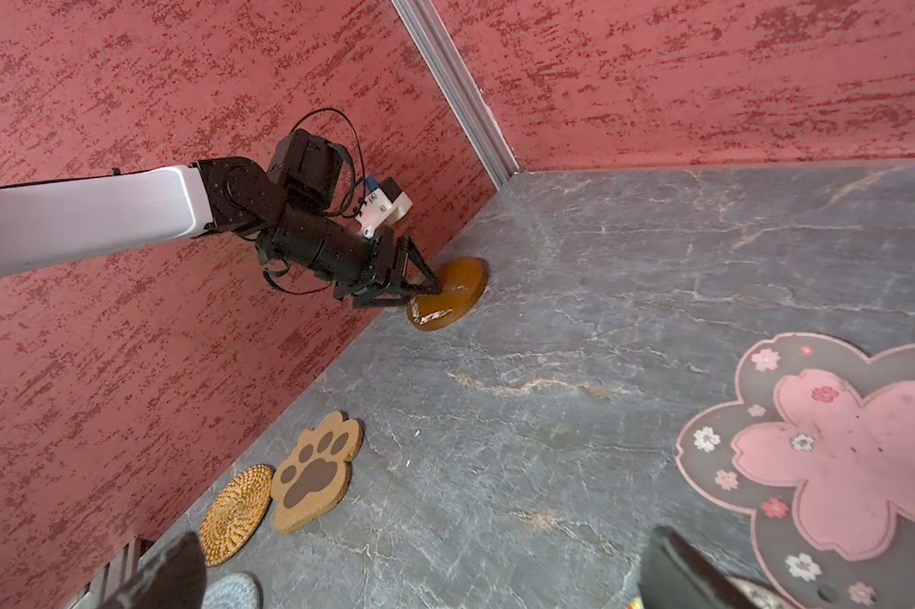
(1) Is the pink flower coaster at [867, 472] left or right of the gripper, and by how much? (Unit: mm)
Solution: Right by 221 mm
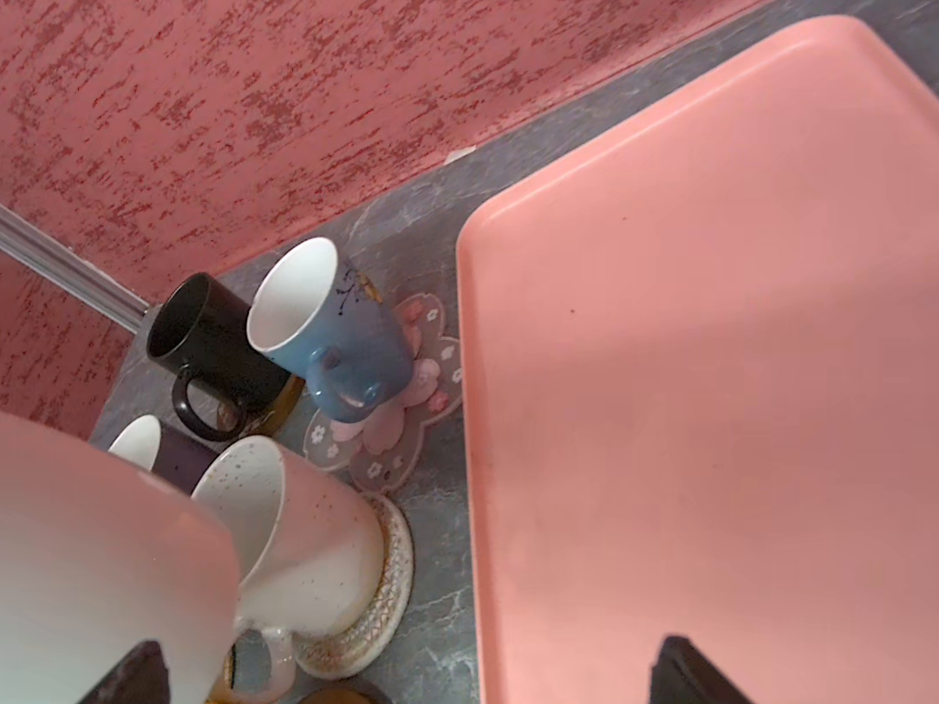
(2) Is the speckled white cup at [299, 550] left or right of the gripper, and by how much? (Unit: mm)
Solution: Left by 48 mm
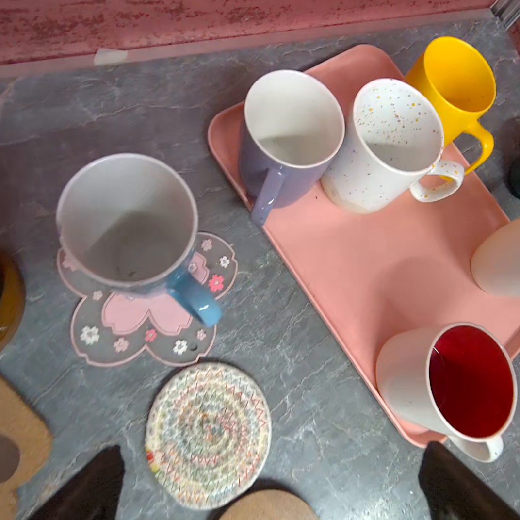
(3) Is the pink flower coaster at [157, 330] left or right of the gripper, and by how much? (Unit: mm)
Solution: Left by 99 mm
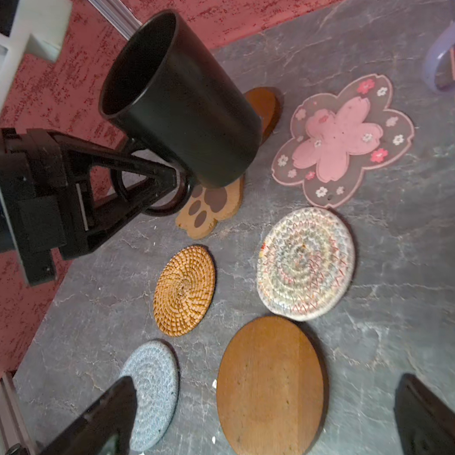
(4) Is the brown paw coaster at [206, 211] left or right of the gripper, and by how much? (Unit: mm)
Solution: Left by 71 mm
